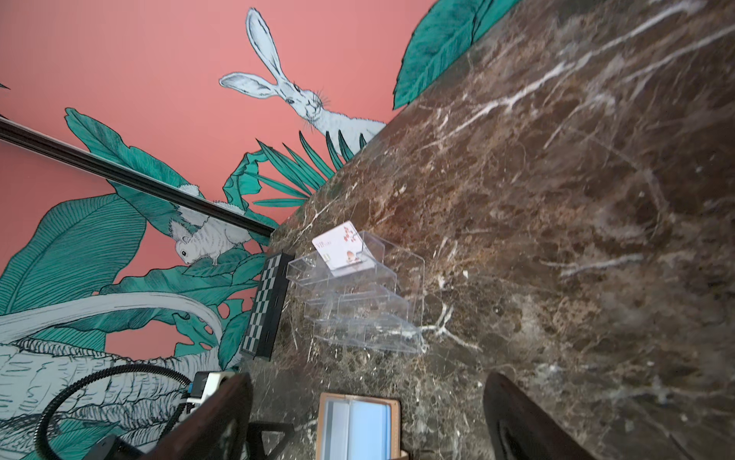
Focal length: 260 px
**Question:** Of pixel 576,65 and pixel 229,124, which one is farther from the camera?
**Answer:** pixel 229,124

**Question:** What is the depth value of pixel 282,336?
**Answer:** about 578 mm

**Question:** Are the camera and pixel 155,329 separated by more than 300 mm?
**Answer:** yes

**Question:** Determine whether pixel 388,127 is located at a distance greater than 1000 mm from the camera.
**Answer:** no

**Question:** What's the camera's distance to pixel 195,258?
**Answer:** about 804 mm

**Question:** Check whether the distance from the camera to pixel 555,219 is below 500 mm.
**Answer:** yes

